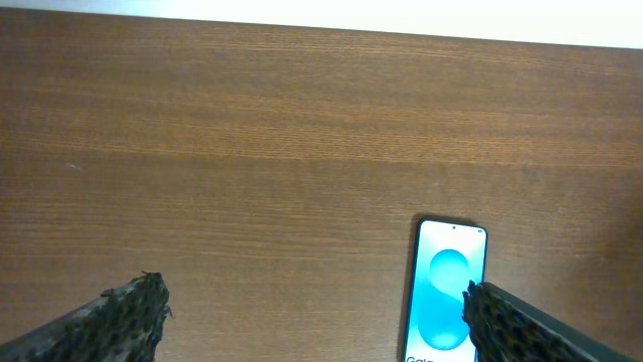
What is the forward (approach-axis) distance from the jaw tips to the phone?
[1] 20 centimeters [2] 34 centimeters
1
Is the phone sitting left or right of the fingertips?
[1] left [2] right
2
